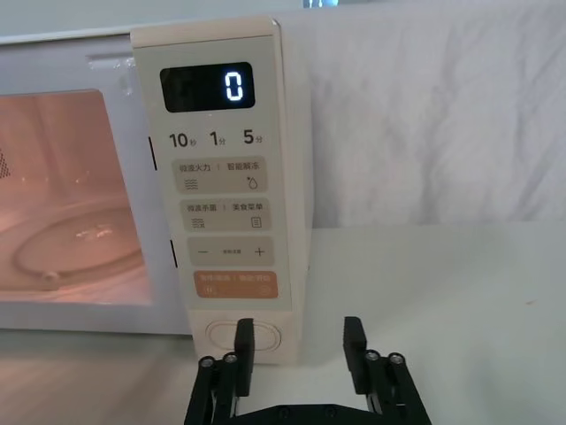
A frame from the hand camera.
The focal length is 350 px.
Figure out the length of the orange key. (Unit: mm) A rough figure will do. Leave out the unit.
59
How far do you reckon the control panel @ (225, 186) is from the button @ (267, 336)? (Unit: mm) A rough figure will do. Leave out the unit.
118
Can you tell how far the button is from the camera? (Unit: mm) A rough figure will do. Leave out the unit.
256
